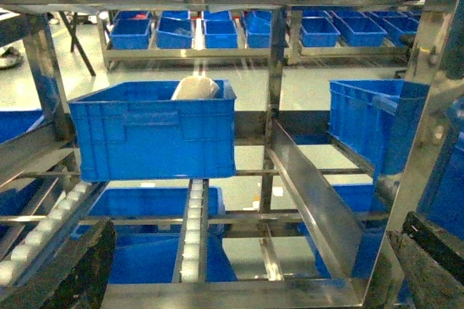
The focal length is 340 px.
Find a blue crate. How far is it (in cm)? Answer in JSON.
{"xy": [135, 132], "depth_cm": 65.0}
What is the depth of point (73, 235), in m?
0.927
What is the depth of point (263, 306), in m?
0.391
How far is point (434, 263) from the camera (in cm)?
8.6
